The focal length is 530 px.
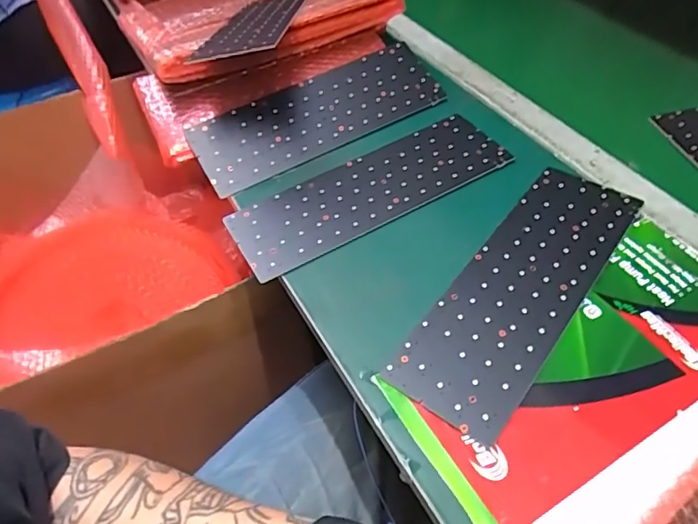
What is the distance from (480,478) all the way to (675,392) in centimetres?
15.4

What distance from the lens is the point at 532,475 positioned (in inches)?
13.67

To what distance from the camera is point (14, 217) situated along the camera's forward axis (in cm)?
134.9

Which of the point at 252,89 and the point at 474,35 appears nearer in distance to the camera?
the point at 252,89

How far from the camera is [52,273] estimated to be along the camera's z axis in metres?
0.899

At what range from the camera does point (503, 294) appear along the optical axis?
0.436 m

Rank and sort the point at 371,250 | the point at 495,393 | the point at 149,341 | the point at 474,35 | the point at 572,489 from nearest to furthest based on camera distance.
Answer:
the point at 572,489 → the point at 495,393 → the point at 371,250 → the point at 149,341 → the point at 474,35

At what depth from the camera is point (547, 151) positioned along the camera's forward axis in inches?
21.36

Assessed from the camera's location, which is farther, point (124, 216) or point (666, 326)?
point (124, 216)

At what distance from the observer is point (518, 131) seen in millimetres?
573

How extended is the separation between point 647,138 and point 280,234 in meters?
1.268

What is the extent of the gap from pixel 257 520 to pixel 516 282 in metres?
0.271

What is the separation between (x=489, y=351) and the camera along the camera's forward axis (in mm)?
404

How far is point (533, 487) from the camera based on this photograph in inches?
13.49

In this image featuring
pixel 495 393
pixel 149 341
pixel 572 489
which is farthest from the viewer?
pixel 149 341

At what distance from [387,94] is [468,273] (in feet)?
0.862

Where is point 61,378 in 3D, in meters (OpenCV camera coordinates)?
(-0.340, 0.138, 0.631)

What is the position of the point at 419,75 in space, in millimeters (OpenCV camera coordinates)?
(83, -218, 622)

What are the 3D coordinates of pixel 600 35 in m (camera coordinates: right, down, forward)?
(0.577, -0.520, 1.220)

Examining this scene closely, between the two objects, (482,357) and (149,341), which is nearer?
(482,357)

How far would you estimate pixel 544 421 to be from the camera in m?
0.368

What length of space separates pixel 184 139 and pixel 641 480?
50.2 cm

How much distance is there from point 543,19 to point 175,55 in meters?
0.897
